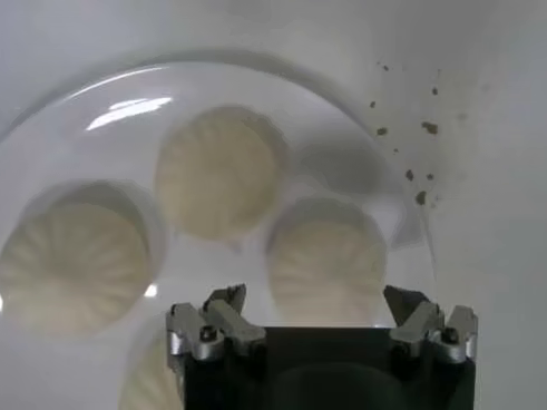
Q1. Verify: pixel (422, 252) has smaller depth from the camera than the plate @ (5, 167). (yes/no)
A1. no

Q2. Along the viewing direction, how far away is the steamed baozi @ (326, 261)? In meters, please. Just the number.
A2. 0.267

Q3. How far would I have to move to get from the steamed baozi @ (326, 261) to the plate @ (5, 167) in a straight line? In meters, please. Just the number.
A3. 0.213

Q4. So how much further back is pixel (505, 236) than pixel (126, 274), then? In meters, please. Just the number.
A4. 0.039

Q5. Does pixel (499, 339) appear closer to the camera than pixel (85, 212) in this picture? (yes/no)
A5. no

